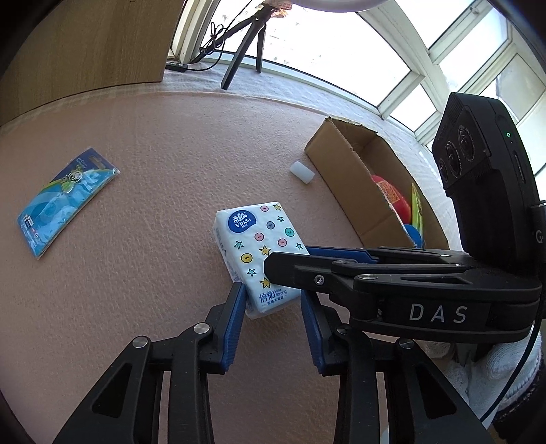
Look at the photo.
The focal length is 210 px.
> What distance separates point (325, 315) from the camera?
8.8 cm
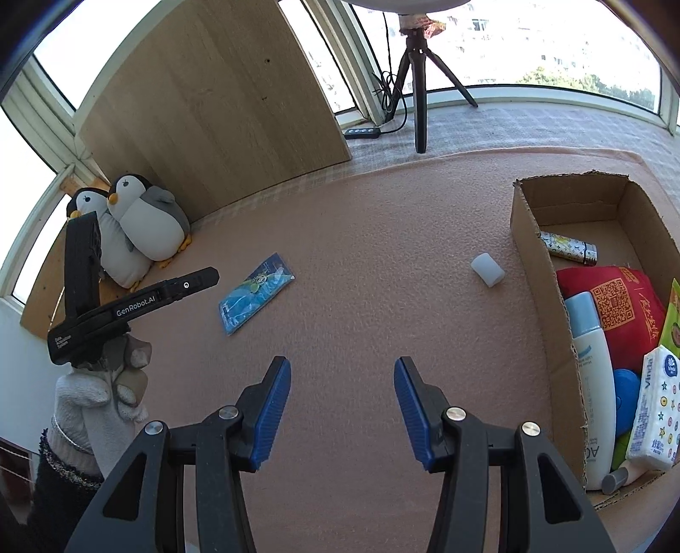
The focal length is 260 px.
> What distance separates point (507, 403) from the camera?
16.3 cm
